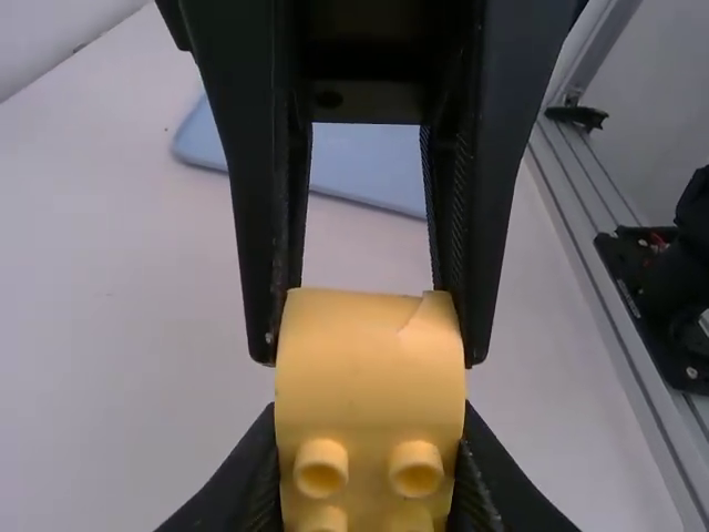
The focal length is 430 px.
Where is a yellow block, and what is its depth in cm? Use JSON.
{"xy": [369, 360], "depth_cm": 7.3}
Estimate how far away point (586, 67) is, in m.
0.768
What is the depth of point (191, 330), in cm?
33.1
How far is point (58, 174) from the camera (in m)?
0.407
